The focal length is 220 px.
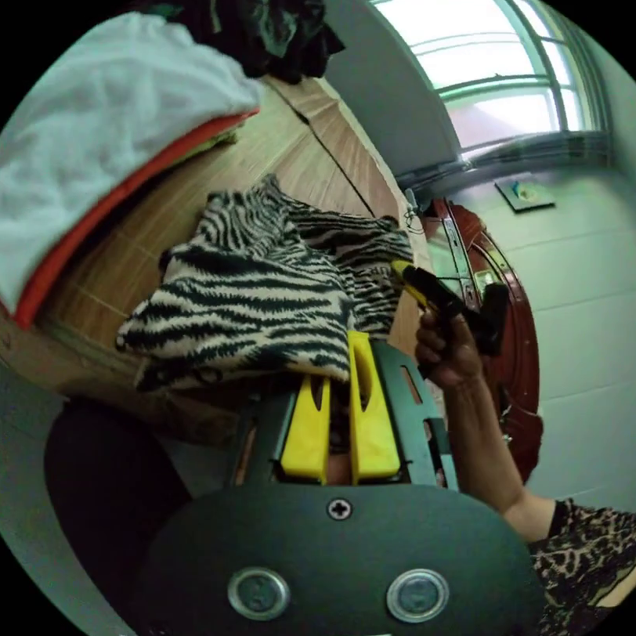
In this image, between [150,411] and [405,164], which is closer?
[150,411]

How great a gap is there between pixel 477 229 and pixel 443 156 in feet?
3.684

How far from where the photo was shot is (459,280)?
164.3 centimetres

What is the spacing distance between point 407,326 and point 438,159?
8.375ft

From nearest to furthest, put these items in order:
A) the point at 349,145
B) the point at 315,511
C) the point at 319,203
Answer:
the point at 315,511 < the point at 319,203 < the point at 349,145

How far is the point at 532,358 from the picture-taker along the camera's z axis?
1.153 m

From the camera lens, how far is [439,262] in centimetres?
179.4

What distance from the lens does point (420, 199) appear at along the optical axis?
245.0cm

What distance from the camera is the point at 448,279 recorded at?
5.526 feet

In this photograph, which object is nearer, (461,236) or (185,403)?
(185,403)

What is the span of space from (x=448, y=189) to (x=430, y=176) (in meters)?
0.337

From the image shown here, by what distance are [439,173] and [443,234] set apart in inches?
42.75

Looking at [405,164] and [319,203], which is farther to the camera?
[405,164]

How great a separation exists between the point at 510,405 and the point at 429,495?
1761 millimetres

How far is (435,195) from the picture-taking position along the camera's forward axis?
2457 mm

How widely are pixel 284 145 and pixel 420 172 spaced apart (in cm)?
264.4

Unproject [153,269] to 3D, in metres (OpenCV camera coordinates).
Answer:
(-0.225, -0.069, 0.256)

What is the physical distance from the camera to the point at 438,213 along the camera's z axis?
2157 millimetres

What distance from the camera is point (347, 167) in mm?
937

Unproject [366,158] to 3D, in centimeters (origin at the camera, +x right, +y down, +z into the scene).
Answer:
(29.9, -108.6, 127.7)

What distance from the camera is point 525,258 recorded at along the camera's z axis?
1.541m

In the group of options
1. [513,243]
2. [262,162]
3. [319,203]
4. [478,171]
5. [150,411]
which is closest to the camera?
[150,411]

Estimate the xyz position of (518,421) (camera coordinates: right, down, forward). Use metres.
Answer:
(1.375, 0.688, 1.016)
